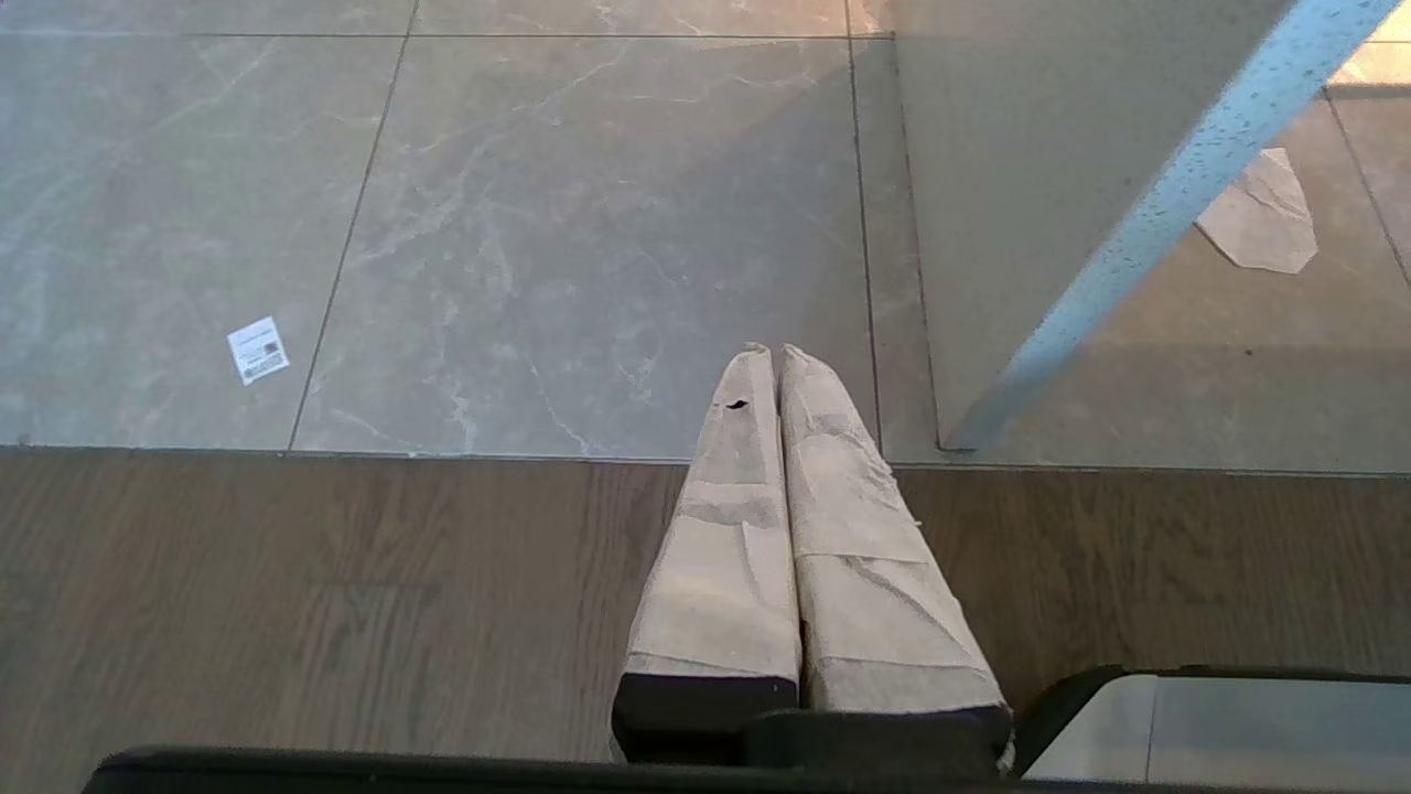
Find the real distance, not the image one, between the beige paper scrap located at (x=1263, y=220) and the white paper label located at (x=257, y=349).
117.5 cm
